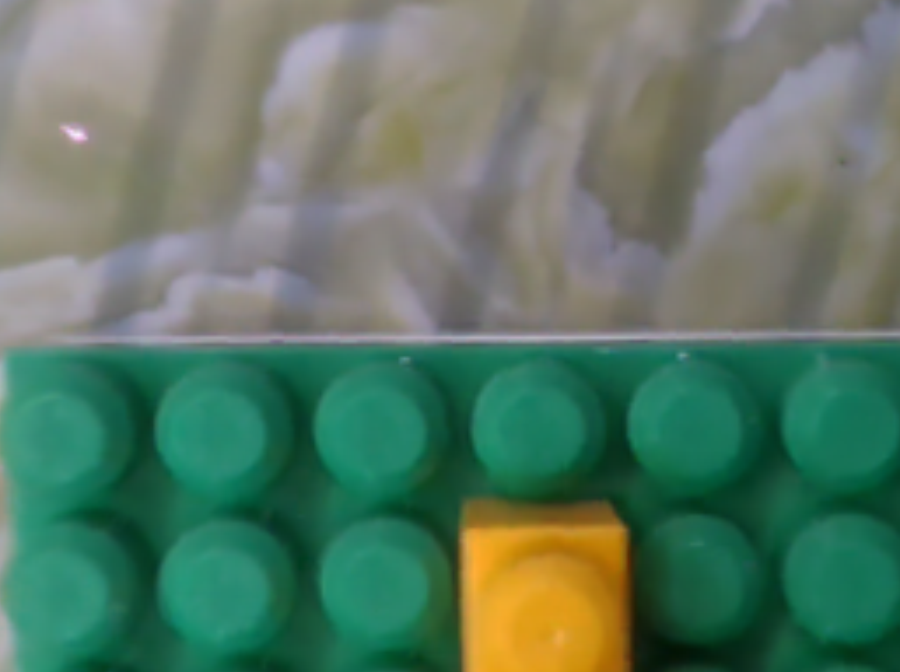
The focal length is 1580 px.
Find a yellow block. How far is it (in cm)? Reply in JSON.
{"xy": [544, 551], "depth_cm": 29.6}
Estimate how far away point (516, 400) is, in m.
0.32
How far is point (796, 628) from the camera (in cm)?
32.9
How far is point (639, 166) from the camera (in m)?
0.38
